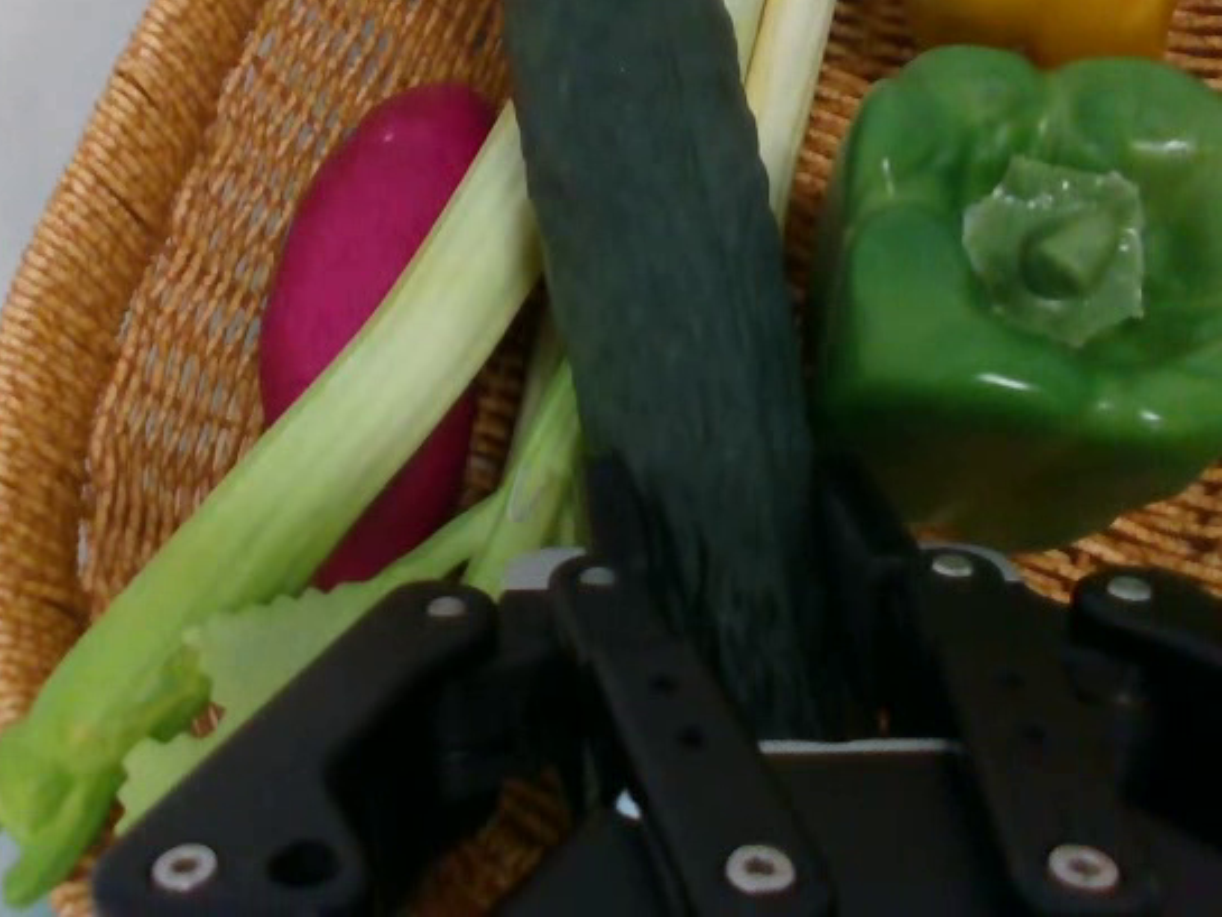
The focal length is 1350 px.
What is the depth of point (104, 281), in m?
0.261
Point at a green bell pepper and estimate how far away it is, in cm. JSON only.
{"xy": [1021, 288], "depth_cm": 19.2}
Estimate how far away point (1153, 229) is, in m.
0.191
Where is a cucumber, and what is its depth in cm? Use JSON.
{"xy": [653, 243], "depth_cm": 19.5}
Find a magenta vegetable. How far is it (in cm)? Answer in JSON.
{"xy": [377, 288], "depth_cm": 25.3}
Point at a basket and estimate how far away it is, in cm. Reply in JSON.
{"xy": [99, 335], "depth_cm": 26.1}
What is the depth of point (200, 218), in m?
0.280
